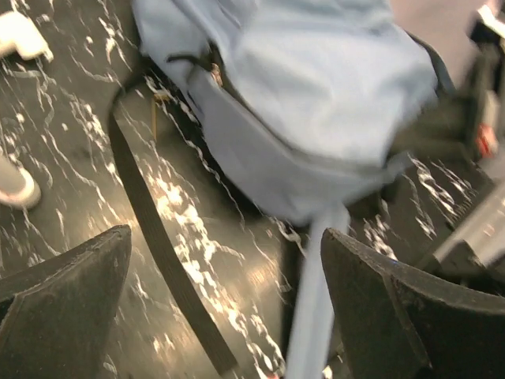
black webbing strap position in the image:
<162, 245>
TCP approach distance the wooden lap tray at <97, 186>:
Wooden lap tray not found.
